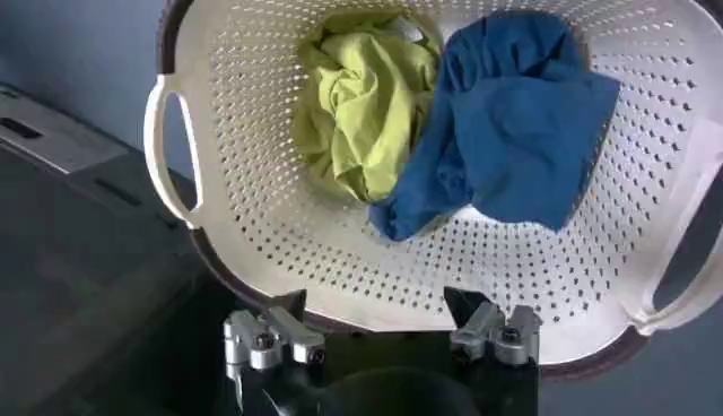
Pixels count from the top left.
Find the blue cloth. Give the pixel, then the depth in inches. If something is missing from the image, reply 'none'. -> [514, 124], 12.0 in
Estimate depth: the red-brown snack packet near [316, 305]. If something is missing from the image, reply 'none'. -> none
